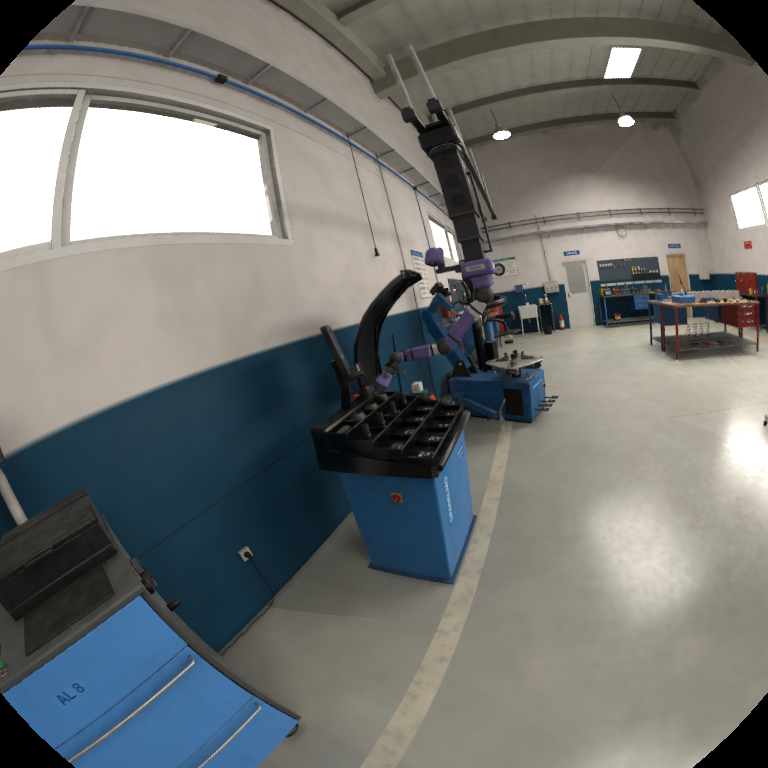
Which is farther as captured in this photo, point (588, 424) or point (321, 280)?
point (588, 424)

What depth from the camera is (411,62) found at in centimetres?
288.1

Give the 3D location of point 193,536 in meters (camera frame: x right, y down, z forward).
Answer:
(-0.904, 0.724, 1.076)

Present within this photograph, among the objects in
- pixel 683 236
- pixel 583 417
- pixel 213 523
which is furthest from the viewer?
pixel 683 236

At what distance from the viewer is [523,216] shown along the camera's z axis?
720.1 centimetres

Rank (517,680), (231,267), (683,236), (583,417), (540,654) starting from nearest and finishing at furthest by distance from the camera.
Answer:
1. (517,680)
2. (540,654)
3. (231,267)
4. (583,417)
5. (683,236)

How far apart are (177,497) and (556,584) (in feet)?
6.173

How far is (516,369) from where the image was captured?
2.695 meters

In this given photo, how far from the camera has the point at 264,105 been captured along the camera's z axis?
4.880 ft

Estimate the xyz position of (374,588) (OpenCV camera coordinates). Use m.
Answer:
(-0.054, 1.155, 1.402)

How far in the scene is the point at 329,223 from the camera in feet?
7.325

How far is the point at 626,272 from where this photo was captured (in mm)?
6253

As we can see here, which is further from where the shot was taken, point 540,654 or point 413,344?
point 413,344

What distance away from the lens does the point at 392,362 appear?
67.54 inches

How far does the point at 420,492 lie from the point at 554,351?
18.367 feet

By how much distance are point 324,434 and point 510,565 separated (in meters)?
1.242

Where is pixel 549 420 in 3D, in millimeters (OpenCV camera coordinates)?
(1768, 390, 2819)

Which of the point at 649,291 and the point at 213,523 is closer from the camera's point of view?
the point at 213,523

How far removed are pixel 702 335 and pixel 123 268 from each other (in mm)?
7853

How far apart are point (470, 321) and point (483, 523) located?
1.279 metres

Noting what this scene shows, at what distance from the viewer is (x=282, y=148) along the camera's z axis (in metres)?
1.714

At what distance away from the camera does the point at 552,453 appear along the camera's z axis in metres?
2.240

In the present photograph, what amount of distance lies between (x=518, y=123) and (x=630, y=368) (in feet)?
25.337
